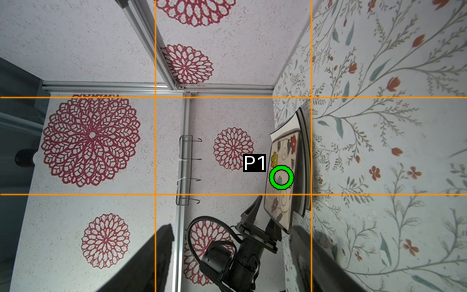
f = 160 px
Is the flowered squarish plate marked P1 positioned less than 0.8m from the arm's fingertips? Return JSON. {"result": true}
